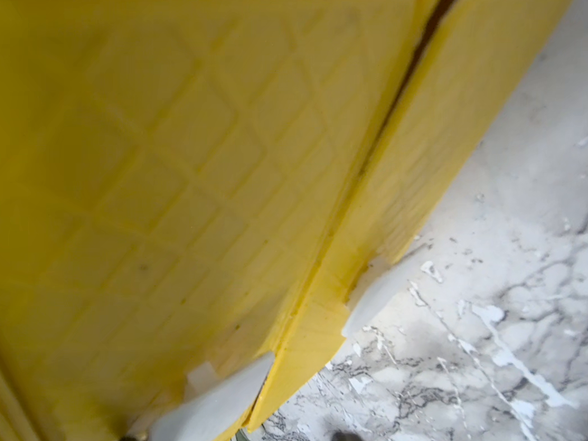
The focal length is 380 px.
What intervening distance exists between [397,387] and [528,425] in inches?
2.27

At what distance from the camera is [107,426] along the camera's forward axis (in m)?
0.069

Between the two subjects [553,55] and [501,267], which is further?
[501,267]

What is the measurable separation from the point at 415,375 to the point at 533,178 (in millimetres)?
105

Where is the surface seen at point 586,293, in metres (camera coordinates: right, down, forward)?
(0.093, 0.023, 0.141)

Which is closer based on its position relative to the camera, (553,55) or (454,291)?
(553,55)

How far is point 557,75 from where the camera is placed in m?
0.128

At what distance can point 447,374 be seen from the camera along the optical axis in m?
0.186

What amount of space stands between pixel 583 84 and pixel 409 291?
9.4 cm

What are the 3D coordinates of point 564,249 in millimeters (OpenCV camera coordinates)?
(87, 10, 141)

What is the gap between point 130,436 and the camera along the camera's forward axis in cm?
8.3

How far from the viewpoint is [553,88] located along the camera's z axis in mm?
130

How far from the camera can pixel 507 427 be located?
17.5 cm

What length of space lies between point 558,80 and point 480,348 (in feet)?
0.322

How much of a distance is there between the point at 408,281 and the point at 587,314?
61 millimetres

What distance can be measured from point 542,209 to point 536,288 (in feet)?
0.091

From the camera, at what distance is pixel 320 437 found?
0.276 metres

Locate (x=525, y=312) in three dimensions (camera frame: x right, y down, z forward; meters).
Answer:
(0.083, 0.033, 0.155)

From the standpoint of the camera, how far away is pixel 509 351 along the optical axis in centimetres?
16.4

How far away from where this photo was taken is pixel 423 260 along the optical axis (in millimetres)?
176
